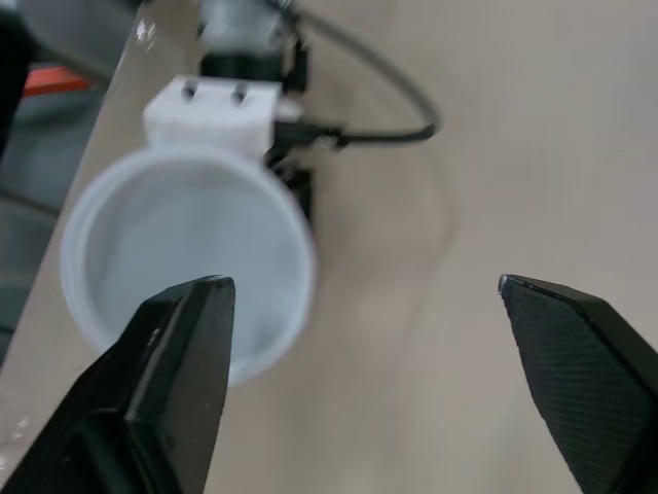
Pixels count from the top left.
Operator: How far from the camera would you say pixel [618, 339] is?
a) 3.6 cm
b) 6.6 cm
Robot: b) 6.6 cm
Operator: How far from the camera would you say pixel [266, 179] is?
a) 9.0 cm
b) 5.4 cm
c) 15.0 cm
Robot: c) 15.0 cm
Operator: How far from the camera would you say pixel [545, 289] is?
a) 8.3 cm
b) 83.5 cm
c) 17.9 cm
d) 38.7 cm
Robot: a) 8.3 cm
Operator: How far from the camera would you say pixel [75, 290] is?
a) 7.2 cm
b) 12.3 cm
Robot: b) 12.3 cm
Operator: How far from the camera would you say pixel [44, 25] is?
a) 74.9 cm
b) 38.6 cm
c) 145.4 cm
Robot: b) 38.6 cm
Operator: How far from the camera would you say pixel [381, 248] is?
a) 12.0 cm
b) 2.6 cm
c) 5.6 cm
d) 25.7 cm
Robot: d) 25.7 cm
